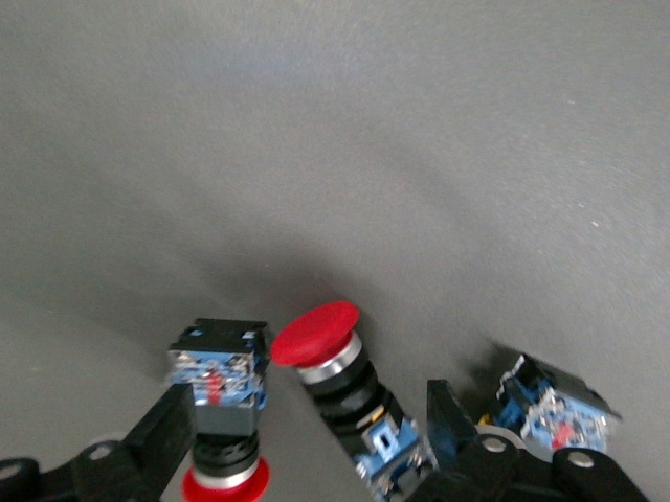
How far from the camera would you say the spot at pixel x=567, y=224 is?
Approx. 0.162 m
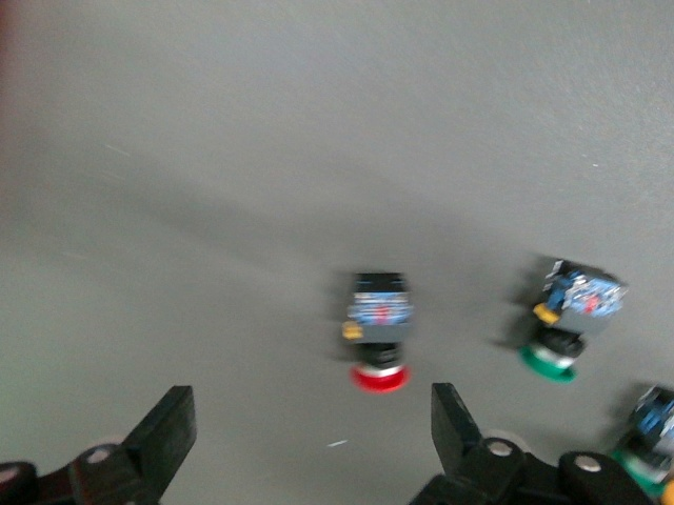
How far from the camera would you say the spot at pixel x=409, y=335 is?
Approx. 0.297 m
